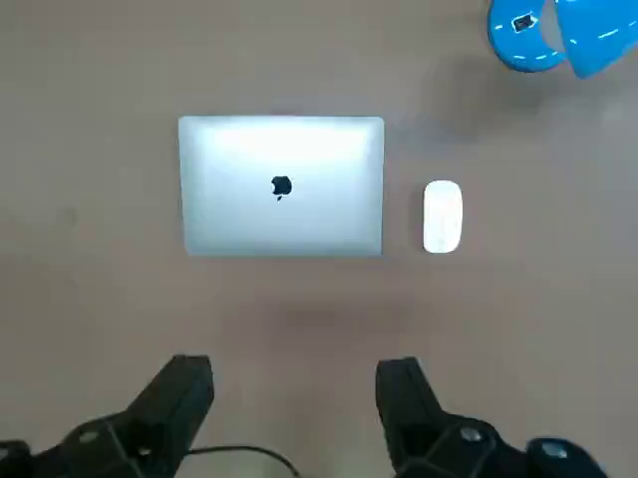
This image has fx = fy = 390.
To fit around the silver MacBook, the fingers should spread 20.8 cm.
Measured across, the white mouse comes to 6.0 cm.
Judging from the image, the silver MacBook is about 30.2 cm long.
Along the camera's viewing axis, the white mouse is 58.6 cm out.
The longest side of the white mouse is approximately 11.2 cm.
